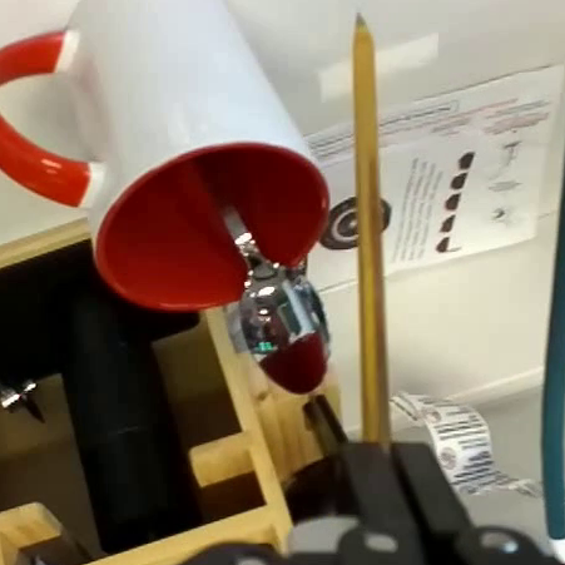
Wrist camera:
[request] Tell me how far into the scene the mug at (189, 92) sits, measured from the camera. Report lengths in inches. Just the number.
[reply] 12.7
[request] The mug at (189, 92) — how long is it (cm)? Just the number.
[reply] 12.7
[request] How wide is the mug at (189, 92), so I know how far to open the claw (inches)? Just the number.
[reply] 3.5
